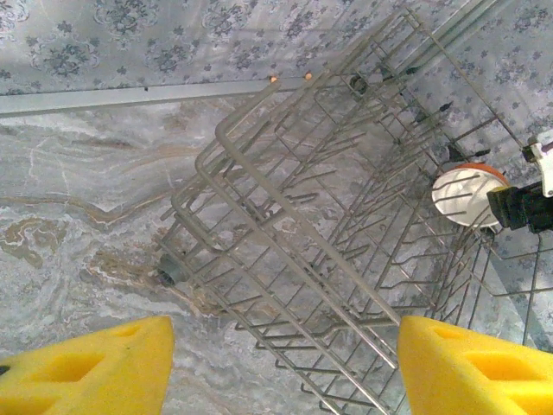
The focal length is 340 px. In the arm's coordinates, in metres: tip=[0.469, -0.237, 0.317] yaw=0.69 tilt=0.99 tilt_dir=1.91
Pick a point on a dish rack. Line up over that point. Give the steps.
Dish rack: pixel (317, 213)
Where the gripper would land: (146, 361)
Error right in the image ≈ 0.205 m
Error up in the image ≈ 0.201 m
Image right, in the arm's axes = (cos(yaw), sin(yaw)) = (cos(0.69), sin(0.69)) = (0.771, 0.637)
Image up, in the arm's axes = (-sin(yaw), cos(yaw)) = (-0.637, 0.771)
Move = error right × image right + error up × image up = 0.205 × (0.771, 0.637) + 0.201 × (-0.637, 0.771) = (0.030, 0.286) m
New position = tip + move = (0.469, -0.237) + (0.030, 0.286) = (0.499, 0.049) m
Length of the move = √(0.030² + 0.286²) = 0.288 m
Lined up to begin with (within 0.02 m)? 0.288 ≥ 0.02, so no
